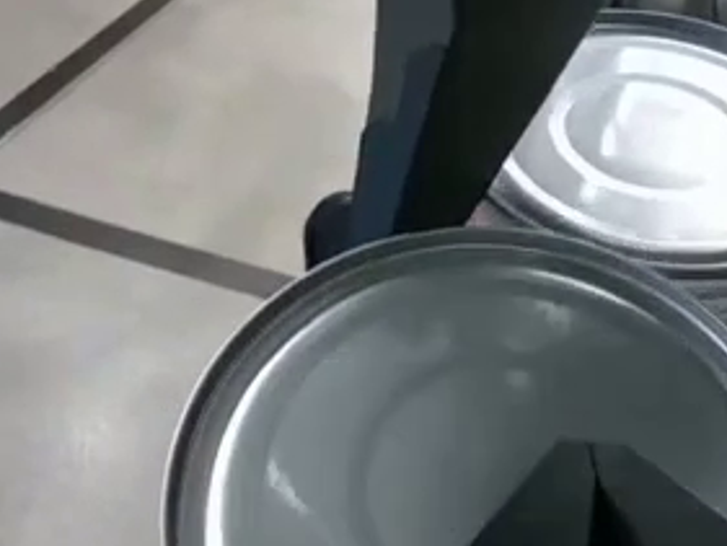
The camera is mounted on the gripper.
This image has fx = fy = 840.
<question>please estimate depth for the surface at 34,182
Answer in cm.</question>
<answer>172.2</answer>
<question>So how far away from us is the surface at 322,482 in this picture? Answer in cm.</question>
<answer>11.6</answer>
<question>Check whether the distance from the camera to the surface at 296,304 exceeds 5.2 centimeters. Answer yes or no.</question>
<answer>yes</answer>
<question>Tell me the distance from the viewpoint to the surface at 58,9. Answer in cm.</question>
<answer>213.0</answer>
